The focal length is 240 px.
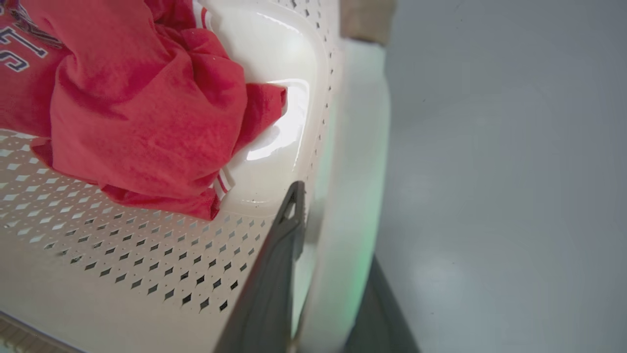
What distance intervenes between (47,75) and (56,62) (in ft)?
0.043

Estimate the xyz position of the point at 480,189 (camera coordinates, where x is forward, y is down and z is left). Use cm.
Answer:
(32.6, 2.0, -23.0)

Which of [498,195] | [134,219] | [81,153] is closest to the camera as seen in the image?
[81,153]

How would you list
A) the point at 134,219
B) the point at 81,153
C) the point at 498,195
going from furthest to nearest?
1. the point at 498,195
2. the point at 134,219
3. the point at 81,153

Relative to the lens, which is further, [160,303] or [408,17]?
[408,17]

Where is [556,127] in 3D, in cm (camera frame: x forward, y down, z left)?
(27.8, -5.6, -29.4)

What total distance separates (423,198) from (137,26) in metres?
0.362

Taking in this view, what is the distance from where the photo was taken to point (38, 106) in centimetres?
17.6

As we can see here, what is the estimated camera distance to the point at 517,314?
0.286 m

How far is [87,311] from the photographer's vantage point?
162 mm

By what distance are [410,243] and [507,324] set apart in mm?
149

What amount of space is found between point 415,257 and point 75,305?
0.407m

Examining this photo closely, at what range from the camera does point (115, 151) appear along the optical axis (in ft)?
0.567

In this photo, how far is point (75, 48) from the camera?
14.9cm

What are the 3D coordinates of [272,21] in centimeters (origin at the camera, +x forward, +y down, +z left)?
(20.8, -13.2, 3.4)

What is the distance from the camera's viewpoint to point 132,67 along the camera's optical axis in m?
0.164

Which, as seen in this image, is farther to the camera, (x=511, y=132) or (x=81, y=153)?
(x=511, y=132)

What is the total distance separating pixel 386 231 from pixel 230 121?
29.2 centimetres

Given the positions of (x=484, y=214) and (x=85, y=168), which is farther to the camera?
(x=484, y=214)

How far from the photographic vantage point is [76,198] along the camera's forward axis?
231mm

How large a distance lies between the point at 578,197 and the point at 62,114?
0.553 meters

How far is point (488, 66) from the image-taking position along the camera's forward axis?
0.866ft

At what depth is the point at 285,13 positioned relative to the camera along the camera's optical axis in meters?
0.202
